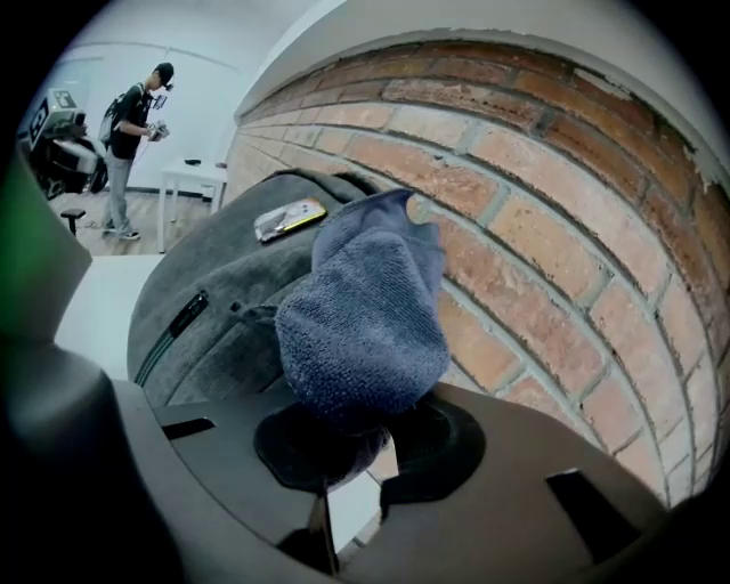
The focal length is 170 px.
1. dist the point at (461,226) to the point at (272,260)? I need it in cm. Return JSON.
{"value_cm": 16.3}
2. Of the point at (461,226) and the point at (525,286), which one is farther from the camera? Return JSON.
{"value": "point at (461,226)"}
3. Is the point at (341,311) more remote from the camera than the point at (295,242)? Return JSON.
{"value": false}
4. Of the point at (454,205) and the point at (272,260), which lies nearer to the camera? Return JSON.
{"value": "point at (272,260)"}
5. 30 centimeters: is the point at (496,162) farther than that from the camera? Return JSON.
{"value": false}
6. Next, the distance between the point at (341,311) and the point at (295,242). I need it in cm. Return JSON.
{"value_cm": 8.8}
